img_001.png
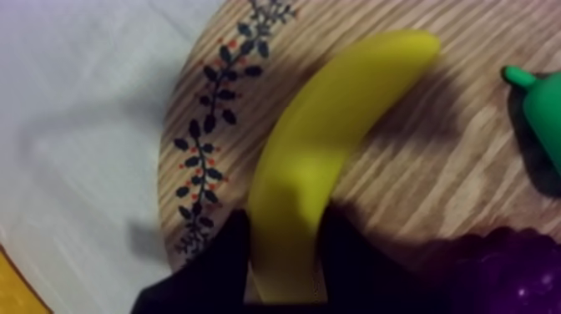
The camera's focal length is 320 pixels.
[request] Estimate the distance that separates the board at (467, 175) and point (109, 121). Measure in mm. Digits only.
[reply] 200
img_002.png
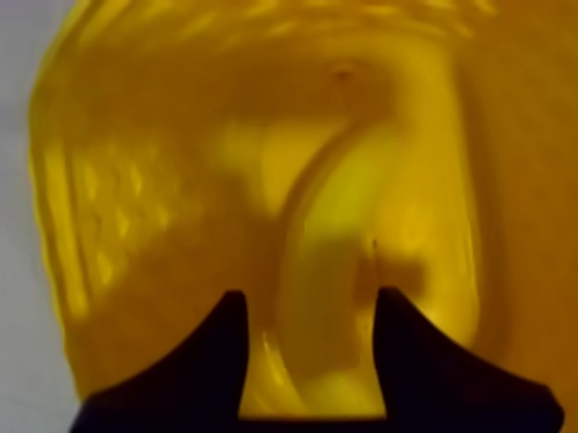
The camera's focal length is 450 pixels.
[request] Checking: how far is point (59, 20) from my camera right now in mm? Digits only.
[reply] 243
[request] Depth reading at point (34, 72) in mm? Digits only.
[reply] 248
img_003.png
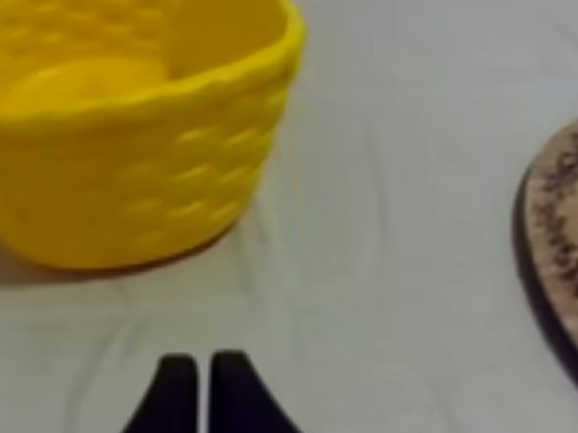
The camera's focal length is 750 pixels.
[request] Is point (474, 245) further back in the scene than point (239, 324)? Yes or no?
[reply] yes
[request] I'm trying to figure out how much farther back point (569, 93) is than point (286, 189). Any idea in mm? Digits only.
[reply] 110
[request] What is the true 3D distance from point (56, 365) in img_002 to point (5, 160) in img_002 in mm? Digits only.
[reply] 141
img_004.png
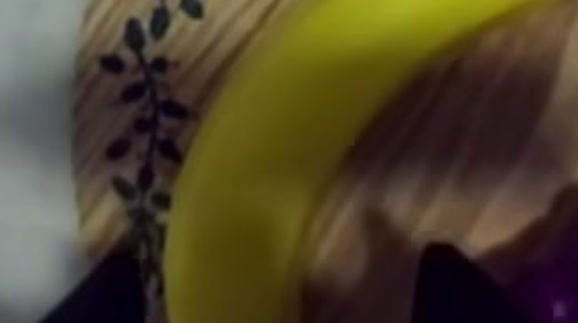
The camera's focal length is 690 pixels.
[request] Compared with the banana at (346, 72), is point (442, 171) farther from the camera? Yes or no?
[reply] yes
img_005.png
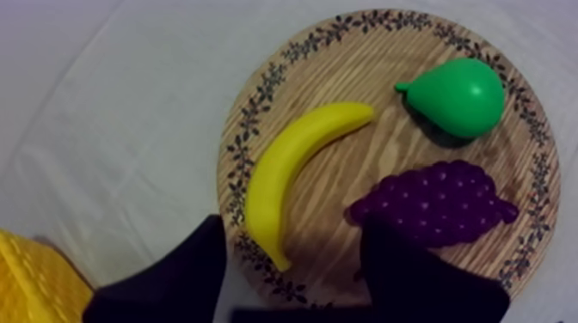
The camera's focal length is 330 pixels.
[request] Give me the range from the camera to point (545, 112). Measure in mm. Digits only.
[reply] 265
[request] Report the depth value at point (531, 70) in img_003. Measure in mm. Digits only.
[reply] 573
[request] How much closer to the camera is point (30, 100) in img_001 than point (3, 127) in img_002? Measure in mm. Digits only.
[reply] 76
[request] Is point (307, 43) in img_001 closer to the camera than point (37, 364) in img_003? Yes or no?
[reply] yes
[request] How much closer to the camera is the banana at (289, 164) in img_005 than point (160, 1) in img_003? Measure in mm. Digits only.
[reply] 221
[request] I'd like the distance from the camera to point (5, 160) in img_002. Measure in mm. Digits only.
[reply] 256
